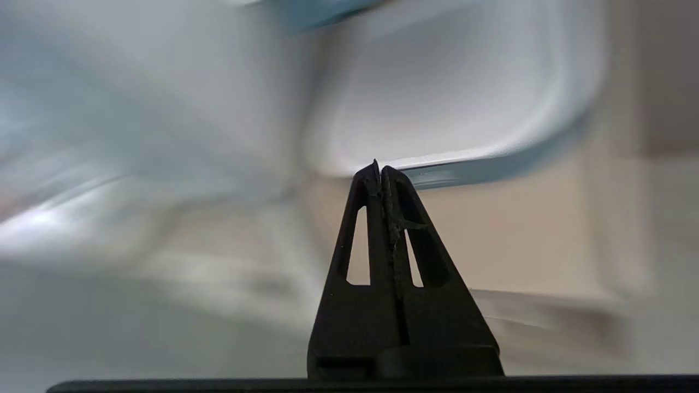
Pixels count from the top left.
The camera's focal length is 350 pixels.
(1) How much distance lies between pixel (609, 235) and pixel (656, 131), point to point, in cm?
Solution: Around 12.8 cm, point to point.
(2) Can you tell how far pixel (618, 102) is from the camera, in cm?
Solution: Roughly 36.9 cm from the viewpoint.
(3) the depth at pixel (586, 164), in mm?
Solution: Somewhere near 359 mm.
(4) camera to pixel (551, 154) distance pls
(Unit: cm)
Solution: 38.2 cm, roughly.
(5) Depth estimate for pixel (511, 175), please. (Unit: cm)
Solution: Estimated at 39.9 cm.
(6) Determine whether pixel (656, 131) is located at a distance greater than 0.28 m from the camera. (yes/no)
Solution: Yes
